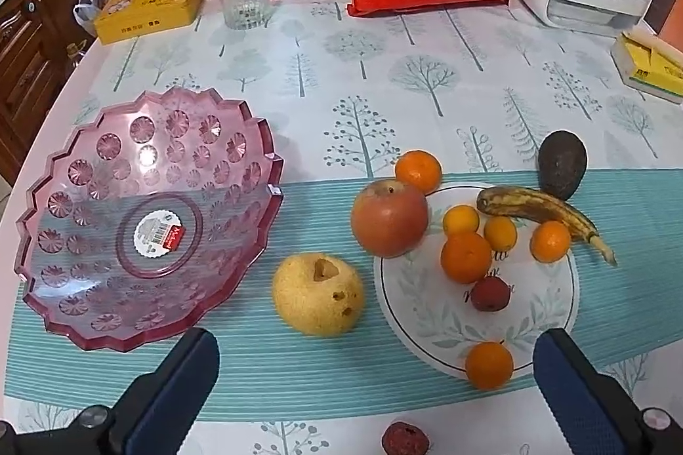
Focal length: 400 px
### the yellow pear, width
7 cm.

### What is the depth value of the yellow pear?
28 cm.

